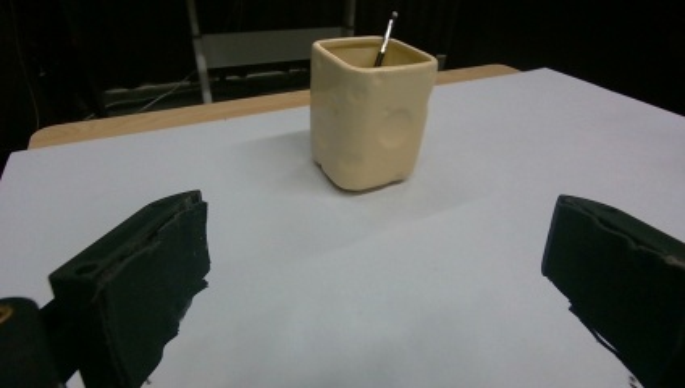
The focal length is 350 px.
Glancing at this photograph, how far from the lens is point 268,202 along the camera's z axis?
0.296 metres

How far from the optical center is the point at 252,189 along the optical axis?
1.009 ft

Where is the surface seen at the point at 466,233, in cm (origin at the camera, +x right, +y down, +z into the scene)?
(10.0, 3.2, 28.2)

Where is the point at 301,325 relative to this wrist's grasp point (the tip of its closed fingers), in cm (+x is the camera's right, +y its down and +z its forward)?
(-3.4, 7.1, 9.5)

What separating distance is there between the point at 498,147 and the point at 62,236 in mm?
415

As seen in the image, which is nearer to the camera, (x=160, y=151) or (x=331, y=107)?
(x=331, y=107)

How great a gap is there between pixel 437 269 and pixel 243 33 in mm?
1659

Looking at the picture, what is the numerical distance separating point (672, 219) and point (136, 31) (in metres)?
2.243

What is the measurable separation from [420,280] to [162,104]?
1.984 metres

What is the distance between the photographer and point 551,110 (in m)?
0.496

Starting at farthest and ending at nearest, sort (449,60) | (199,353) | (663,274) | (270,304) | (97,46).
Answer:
(97,46)
(449,60)
(270,304)
(199,353)
(663,274)

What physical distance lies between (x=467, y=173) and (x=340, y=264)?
17.8cm

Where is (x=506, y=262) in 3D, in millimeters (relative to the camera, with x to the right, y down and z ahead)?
(122, 51, 260)

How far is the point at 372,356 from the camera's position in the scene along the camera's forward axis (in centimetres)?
19.7

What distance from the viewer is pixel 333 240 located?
266mm

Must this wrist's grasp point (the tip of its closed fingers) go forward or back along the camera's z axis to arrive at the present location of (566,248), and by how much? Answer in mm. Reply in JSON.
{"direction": "back", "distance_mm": 30}

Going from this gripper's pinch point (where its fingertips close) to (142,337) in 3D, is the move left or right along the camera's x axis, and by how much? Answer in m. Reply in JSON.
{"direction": "left", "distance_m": 0.046}

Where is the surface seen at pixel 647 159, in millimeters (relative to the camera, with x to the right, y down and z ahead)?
(351, -41, 401)

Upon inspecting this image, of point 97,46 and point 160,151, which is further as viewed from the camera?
point 97,46

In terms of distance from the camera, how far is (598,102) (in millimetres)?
533

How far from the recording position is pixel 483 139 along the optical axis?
1.352 ft

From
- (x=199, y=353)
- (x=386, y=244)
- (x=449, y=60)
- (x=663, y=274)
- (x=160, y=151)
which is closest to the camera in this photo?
(x=663, y=274)

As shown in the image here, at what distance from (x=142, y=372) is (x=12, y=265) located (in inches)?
9.54

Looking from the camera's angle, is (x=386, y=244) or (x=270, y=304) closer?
(x=270, y=304)

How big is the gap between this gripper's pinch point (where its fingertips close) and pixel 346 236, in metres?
0.158

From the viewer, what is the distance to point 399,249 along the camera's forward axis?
10.37 inches

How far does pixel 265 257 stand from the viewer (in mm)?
248
